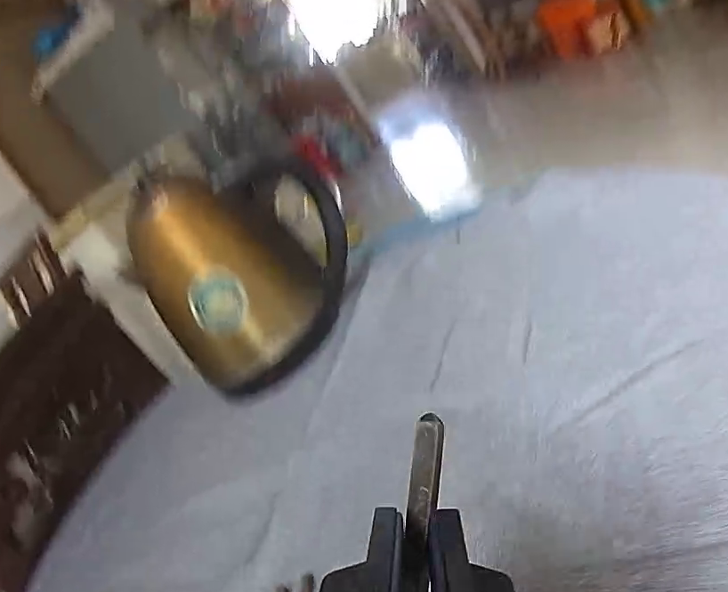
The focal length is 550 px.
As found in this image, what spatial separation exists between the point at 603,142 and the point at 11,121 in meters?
2.661

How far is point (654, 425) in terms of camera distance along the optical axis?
0.240m

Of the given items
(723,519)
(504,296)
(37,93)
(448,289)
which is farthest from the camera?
(37,93)

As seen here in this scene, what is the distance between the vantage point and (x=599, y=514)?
0.219m

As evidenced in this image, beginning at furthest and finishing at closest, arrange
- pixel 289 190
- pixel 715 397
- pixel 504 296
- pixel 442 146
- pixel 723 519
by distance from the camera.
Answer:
pixel 442 146, pixel 289 190, pixel 504 296, pixel 715 397, pixel 723 519

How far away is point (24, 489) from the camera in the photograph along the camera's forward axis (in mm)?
563

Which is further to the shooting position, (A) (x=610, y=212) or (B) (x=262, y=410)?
(B) (x=262, y=410)

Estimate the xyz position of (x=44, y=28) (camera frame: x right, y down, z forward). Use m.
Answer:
(-1.975, -1.722, 2.676)

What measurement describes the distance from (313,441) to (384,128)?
13.600 feet

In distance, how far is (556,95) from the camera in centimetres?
285.6

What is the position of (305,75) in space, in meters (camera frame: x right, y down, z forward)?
(-0.481, -1.767, 4.100)

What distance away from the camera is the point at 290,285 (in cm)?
49.7

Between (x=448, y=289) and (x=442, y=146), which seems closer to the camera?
(x=448, y=289)

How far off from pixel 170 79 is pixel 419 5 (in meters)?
2.369

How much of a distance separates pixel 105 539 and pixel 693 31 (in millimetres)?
3862

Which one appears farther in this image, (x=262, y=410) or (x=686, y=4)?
(x=686, y=4)

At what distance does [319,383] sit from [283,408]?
3.9cm

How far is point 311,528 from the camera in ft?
1.050

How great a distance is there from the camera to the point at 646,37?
10.119 feet

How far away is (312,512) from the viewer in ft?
1.091

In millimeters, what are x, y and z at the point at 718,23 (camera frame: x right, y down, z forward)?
(2246, -1923, 2737)

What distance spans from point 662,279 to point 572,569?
0.207 m

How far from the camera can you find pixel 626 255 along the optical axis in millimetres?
364
